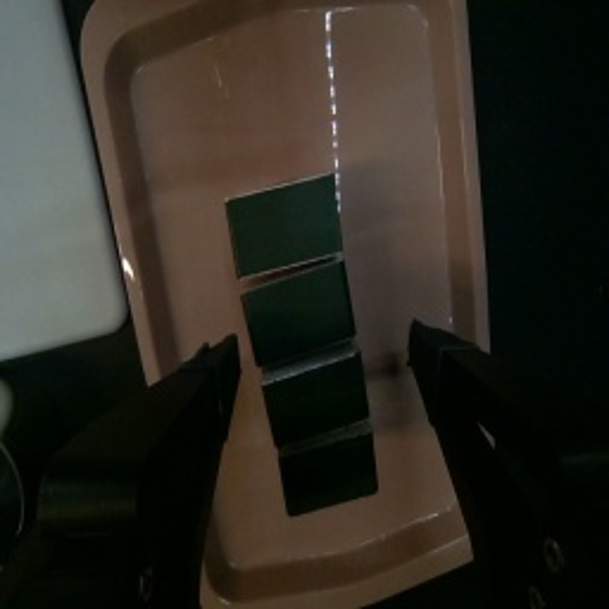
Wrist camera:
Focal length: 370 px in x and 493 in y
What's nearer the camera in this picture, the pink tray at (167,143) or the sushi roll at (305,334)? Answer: the sushi roll
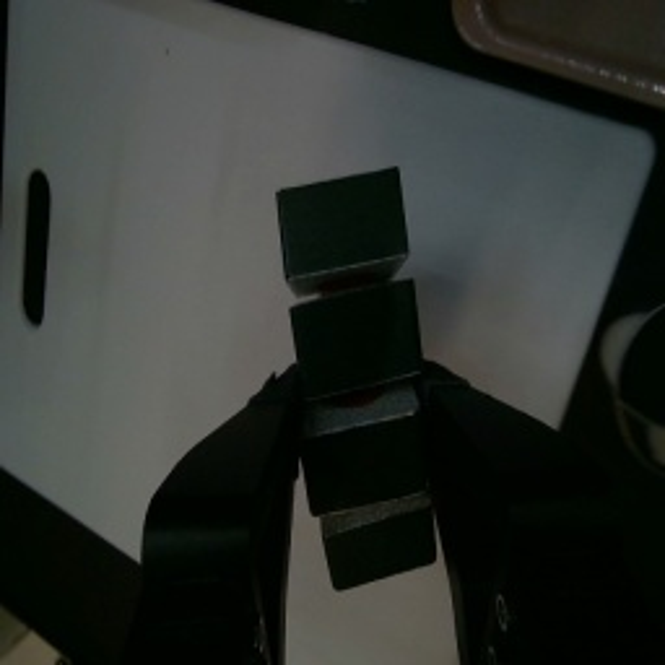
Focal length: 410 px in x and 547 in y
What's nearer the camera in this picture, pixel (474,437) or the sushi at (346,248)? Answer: pixel (474,437)
